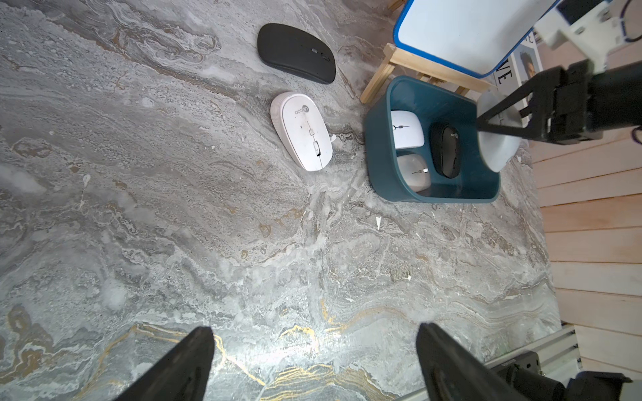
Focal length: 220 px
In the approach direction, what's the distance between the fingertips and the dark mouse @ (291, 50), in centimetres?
About 27.6 cm.
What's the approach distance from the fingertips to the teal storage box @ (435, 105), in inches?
About 13.0 in.
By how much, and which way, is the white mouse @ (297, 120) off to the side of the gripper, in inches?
0.8 in to the left.
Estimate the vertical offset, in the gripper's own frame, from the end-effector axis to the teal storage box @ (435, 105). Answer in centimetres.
5.8 cm up.
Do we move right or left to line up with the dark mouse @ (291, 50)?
Left.
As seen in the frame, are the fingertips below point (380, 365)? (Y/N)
N.
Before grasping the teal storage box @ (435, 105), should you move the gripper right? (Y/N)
Y.
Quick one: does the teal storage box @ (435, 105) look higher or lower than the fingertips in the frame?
Higher.
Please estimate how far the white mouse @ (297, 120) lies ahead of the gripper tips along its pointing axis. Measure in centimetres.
About 21.3 cm.
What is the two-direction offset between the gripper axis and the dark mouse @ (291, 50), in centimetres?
3.1 cm to the left / 12.2 cm up.
